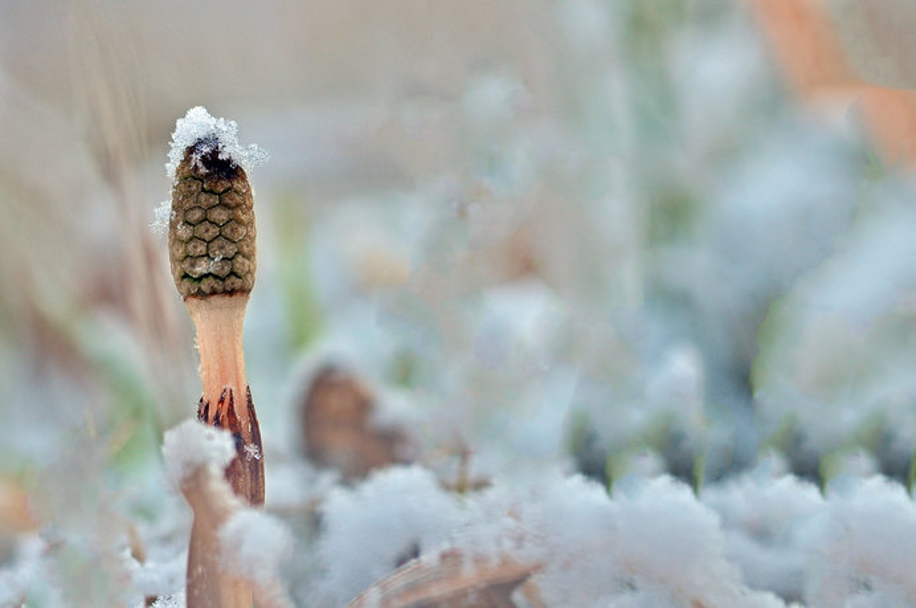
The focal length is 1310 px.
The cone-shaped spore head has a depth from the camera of 183 mm.
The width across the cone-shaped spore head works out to 12 mm.
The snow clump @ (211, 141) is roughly 14 mm across.
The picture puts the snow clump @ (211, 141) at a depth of 187 mm.
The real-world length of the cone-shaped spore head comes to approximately 26 mm.
